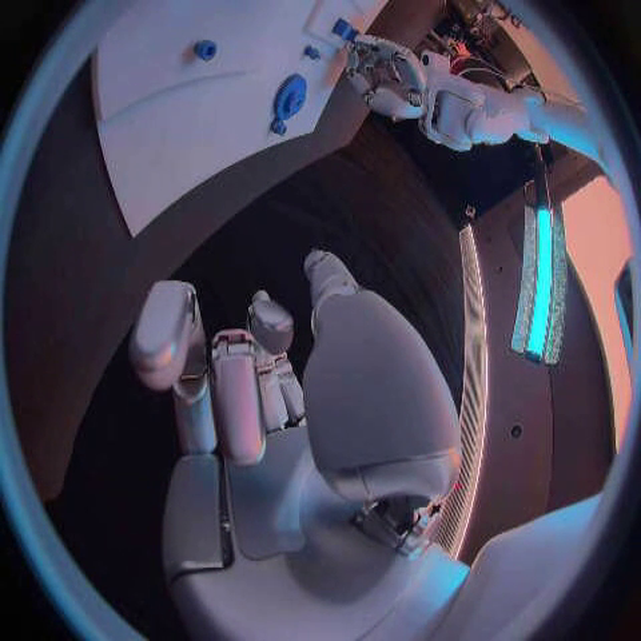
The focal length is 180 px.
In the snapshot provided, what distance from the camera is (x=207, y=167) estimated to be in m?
0.173

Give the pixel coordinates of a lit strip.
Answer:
(541, 282)

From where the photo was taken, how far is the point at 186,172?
148 millimetres

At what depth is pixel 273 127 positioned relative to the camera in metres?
0.214

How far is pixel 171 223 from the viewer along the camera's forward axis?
7.08 inches
